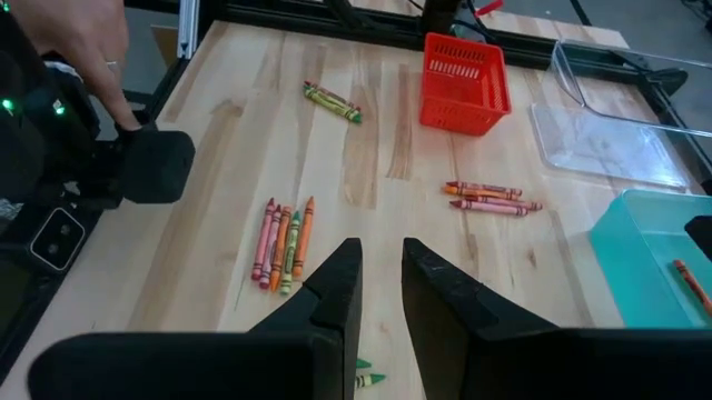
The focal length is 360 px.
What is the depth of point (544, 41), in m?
0.629
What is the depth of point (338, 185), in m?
0.411
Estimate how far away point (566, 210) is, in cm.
43.2
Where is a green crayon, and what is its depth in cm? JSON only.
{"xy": [367, 379], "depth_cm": 29.4}
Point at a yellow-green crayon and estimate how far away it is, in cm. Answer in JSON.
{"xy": [317, 96], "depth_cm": 48.8}
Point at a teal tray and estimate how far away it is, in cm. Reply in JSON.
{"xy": [641, 238], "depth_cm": 33.7}
